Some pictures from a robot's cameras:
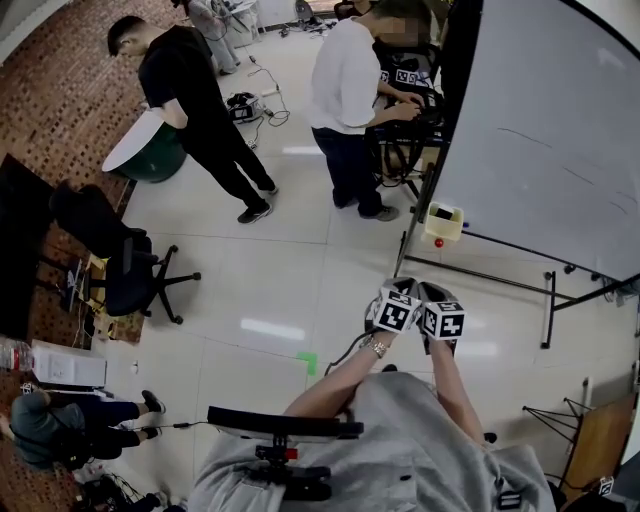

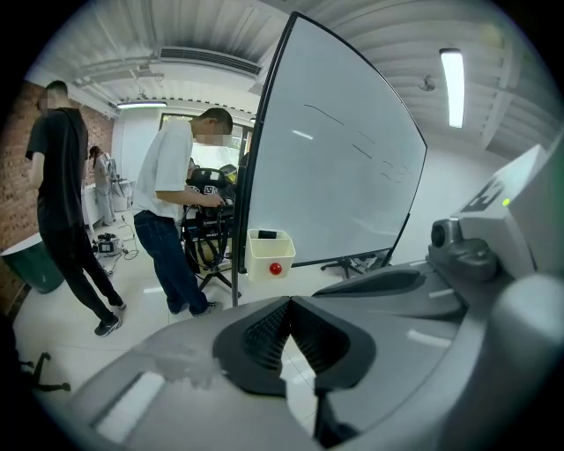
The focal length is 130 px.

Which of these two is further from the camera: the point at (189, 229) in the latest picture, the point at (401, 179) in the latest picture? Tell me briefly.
I'd go with the point at (189, 229) in the latest picture.

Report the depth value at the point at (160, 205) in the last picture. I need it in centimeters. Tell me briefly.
49.6 cm.

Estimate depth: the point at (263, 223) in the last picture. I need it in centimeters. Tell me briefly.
Somewhere near 38.3 cm.

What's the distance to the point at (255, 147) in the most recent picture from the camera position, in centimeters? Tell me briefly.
Somewhere near 28.6 cm.

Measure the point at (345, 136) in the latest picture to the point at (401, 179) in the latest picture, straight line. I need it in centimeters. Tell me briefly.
51.2 cm or so.

